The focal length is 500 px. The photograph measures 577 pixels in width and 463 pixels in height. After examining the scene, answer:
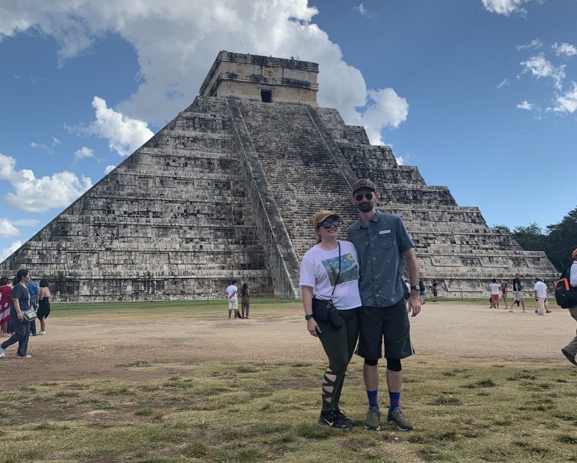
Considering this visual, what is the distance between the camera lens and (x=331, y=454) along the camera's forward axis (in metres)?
3.29

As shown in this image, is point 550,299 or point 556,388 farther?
point 550,299

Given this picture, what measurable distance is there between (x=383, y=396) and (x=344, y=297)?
51.0 inches

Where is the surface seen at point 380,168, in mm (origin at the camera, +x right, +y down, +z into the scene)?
(5188, -3560, 28547)

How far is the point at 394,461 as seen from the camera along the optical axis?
125 inches

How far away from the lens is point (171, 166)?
2475 centimetres

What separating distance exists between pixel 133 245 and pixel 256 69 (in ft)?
52.6

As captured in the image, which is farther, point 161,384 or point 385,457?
point 161,384

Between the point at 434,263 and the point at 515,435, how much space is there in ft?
67.9

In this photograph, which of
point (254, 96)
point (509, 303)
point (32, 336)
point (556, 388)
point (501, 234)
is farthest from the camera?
point (254, 96)

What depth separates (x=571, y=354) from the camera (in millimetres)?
6355

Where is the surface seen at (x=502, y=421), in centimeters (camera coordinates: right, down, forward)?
(165, 146, 388)

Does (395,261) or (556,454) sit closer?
(556,454)

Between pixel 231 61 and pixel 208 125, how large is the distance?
5.86m

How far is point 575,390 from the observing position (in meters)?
4.86

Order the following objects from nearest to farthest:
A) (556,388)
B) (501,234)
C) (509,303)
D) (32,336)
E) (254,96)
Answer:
1. (556,388)
2. (32,336)
3. (509,303)
4. (501,234)
5. (254,96)

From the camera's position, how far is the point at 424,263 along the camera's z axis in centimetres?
2355

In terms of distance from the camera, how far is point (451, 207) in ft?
88.0

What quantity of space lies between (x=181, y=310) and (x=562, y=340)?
11.0m

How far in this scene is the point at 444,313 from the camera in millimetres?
14234

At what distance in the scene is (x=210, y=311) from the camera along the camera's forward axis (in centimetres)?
1617

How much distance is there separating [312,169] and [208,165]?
5352 mm

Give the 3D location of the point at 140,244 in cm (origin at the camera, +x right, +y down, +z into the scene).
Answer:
(-634, 57, 2150)
